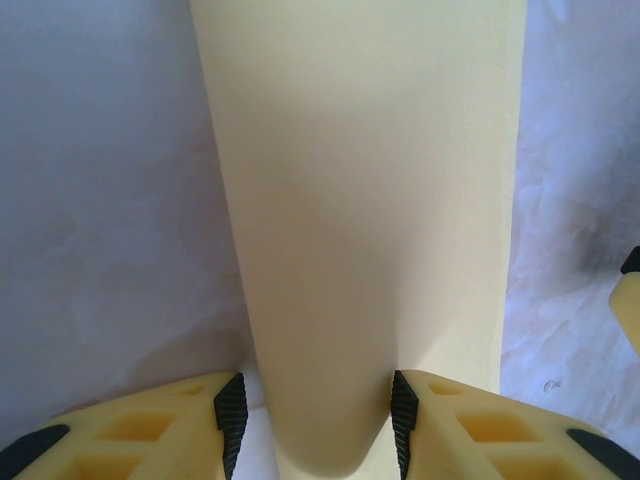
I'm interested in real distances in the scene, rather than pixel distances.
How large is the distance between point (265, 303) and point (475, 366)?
0.089 m

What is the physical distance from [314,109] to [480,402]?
2.62 inches

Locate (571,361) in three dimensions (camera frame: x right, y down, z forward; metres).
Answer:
(0.116, 0.053, 0.174)

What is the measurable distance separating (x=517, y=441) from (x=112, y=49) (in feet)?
0.298

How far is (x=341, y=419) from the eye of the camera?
11.0cm

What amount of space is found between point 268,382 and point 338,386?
2.1 centimetres

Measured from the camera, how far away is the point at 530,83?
114 mm

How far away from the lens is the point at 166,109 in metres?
0.070

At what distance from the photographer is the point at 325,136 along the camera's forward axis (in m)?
0.086

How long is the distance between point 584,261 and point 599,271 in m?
0.016

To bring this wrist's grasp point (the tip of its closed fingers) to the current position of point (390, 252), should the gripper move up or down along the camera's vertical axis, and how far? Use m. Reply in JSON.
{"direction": "up", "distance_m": 0.032}

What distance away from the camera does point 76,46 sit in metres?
0.061

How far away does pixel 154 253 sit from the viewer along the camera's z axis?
75mm

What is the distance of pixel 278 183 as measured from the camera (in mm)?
84

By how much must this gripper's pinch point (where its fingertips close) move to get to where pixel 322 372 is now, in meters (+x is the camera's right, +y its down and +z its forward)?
(0.002, -0.001, 0.009)

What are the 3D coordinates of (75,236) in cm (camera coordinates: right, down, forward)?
(-4.1, -0.1, 6.8)

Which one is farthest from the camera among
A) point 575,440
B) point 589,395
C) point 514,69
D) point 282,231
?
point 589,395

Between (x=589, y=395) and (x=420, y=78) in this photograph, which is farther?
(x=589, y=395)

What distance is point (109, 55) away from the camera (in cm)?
6.3

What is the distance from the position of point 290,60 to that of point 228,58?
0.013 meters

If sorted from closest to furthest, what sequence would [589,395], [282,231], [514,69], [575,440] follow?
1. [575,440]
2. [282,231]
3. [514,69]
4. [589,395]

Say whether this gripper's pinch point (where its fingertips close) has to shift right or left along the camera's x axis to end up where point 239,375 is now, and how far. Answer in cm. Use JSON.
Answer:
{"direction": "left", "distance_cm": 1.8}

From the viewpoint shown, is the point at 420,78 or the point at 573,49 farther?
the point at 573,49

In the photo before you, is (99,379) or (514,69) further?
(514,69)

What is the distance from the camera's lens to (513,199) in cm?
12.4

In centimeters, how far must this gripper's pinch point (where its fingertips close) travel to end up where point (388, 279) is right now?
3.4

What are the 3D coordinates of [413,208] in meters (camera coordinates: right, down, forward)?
(0.026, -0.009, 0.104)
